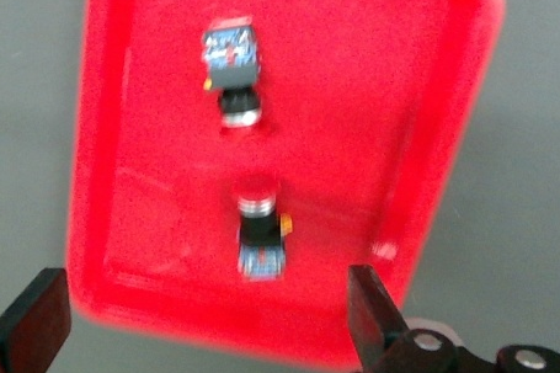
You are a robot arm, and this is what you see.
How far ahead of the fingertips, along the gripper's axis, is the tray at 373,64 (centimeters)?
about 18.7 cm
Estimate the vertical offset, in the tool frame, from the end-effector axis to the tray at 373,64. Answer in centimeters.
8.4 cm up
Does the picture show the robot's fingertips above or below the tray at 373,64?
below
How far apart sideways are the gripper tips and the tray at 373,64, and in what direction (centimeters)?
10.6 cm right
